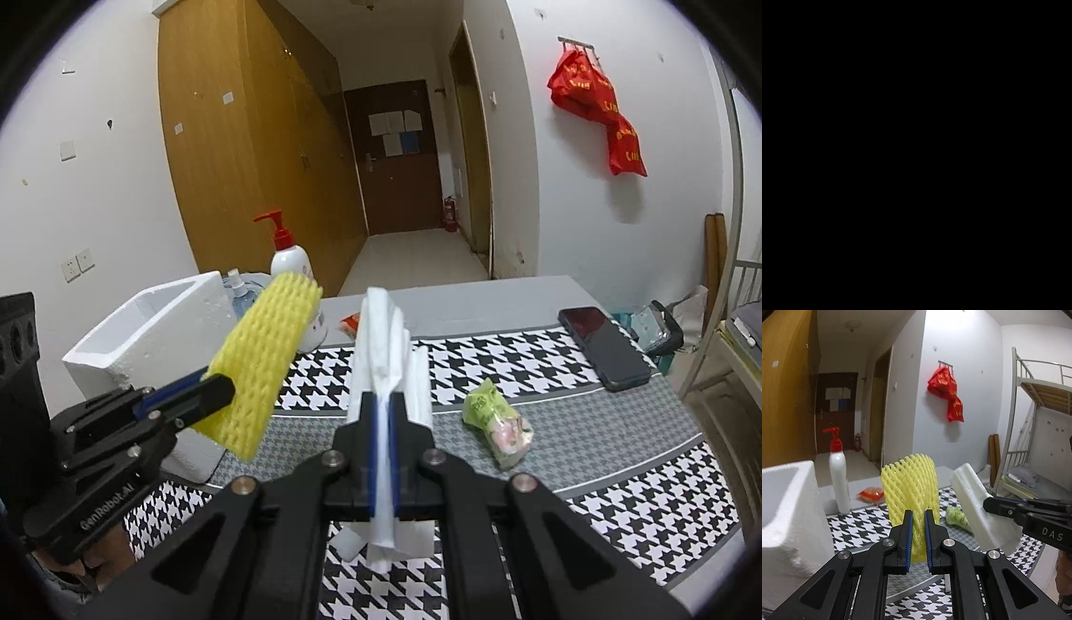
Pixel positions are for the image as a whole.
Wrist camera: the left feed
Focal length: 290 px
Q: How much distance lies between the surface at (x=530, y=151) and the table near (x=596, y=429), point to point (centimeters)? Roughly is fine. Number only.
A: 125
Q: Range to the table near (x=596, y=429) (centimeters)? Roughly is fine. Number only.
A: 21
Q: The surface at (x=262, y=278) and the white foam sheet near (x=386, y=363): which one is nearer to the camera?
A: white foam sheet near (x=386, y=363)
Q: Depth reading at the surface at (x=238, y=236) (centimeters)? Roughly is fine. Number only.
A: 138
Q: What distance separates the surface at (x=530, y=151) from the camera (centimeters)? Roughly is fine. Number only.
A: 100
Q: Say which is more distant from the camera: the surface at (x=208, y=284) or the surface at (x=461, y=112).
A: surface at (x=461, y=112)
